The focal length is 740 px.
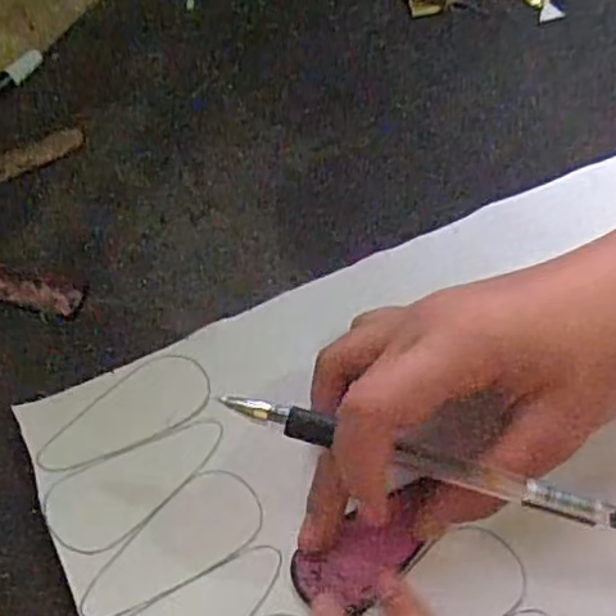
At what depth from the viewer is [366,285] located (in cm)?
32.5

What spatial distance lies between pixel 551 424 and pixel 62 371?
18.5 cm

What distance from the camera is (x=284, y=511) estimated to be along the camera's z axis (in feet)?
0.850

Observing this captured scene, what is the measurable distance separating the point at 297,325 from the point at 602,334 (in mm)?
118

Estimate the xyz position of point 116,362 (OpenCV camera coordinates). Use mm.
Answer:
(-79, 23, 297)

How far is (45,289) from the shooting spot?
314 millimetres

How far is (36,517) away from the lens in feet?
0.815

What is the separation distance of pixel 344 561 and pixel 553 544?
0.073 meters

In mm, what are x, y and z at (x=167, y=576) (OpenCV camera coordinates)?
(-49, 93, 243)

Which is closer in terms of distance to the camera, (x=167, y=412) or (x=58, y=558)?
(x=58, y=558)

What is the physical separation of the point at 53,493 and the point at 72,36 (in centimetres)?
26.1

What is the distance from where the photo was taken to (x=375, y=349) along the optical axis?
10.54 inches

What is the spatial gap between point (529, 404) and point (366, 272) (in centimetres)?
11.0

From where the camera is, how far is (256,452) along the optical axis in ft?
0.888

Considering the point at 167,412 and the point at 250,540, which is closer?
the point at 250,540

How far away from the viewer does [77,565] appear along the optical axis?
24.1 centimetres

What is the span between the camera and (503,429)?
239 mm

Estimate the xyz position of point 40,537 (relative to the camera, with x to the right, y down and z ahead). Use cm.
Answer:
(-9.4, 8.1, 24.5)

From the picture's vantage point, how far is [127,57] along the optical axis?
0.423 m
